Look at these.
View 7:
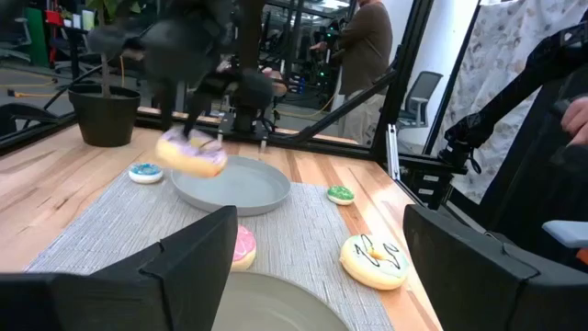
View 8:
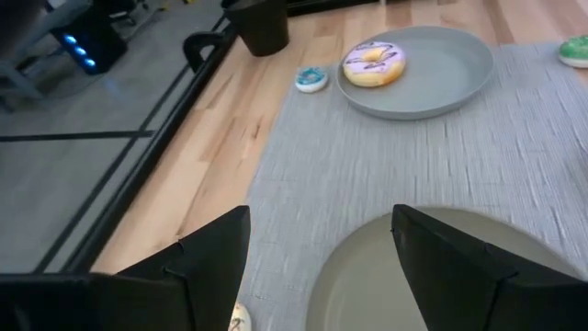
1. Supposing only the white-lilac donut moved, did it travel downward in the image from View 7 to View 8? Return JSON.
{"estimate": "no"}
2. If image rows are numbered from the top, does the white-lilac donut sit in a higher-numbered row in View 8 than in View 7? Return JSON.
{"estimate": "no"}
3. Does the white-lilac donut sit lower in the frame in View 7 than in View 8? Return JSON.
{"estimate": "yes"}
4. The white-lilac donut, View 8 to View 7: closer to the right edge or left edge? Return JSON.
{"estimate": "left edge"}
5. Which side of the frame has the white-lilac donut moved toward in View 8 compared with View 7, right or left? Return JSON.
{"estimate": "right"}
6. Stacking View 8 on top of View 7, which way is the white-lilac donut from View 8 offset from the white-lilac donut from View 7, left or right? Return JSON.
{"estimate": "right"}
